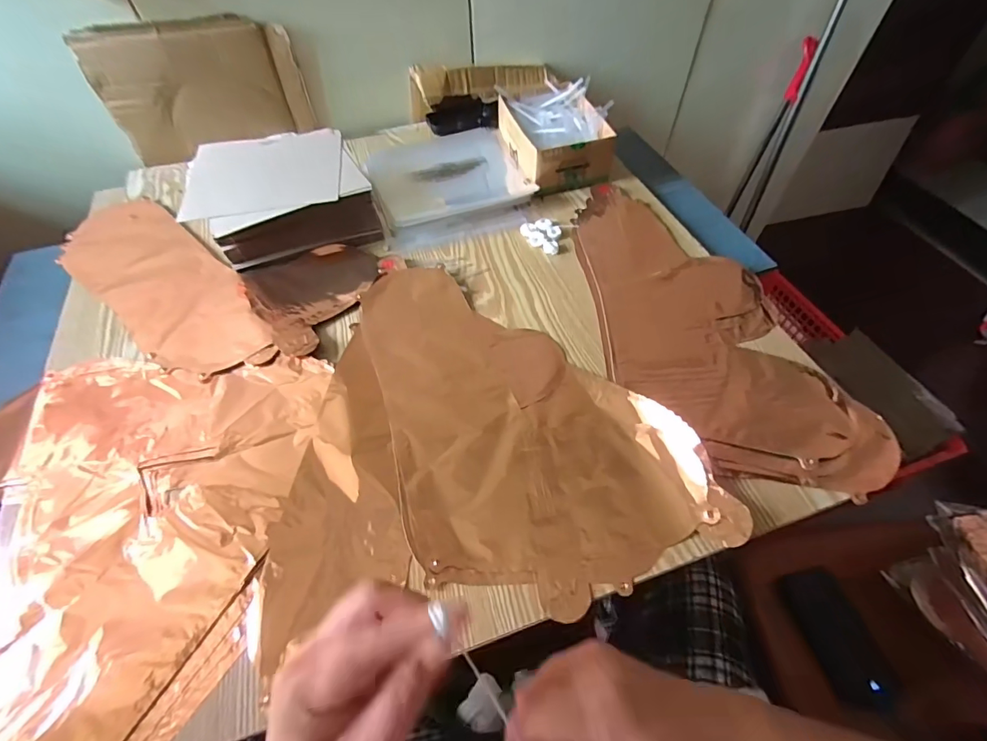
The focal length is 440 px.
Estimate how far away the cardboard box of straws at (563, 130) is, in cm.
67.5
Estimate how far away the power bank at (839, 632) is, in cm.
59.5
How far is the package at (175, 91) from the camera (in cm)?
66.4
